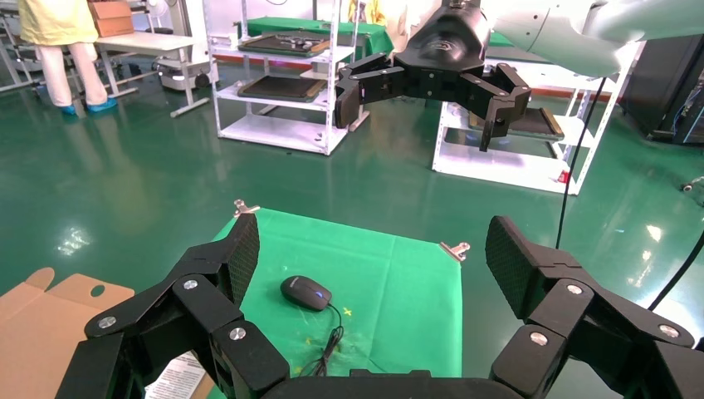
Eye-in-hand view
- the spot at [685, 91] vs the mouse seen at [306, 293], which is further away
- The spot at [685, 91]
